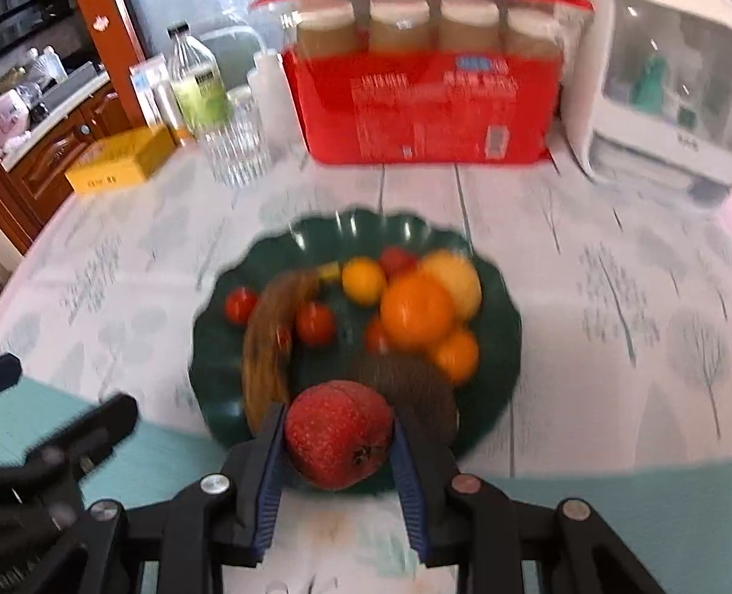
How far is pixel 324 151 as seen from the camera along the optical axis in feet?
1.338

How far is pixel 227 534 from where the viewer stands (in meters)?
0.063

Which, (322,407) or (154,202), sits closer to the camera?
(322,407)

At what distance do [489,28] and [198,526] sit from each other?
0.394 meters

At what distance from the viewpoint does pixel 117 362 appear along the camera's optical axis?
0.285 m

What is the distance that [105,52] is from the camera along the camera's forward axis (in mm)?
441

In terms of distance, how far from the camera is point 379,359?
0.207m

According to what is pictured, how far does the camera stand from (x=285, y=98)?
17.14 inches

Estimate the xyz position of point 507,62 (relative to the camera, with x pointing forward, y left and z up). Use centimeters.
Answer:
(28.9, -13.8, 22.4)

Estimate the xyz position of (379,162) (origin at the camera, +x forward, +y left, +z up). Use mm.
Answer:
(415, -17, 156)

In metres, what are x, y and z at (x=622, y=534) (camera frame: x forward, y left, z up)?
(0.173, -0.182, -0.158)

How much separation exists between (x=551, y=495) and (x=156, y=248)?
440mm

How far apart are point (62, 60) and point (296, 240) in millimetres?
1812

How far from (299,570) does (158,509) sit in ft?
0.566

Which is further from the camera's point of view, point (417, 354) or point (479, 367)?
point (479, 367)

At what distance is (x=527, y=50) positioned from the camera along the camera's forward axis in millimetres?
280

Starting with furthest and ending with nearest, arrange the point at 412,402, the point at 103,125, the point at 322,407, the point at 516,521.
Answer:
1. the point at 103,125
2. the point at 412,402
3. the point at 322,407
4. the point at 516,521

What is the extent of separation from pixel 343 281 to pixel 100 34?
2.116 feet

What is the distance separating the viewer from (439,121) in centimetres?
35.7

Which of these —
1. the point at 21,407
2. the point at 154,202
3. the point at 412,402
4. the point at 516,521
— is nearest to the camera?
the point at 516,521

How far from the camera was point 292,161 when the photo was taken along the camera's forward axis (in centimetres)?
44.6

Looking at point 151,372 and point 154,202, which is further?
point 154,202
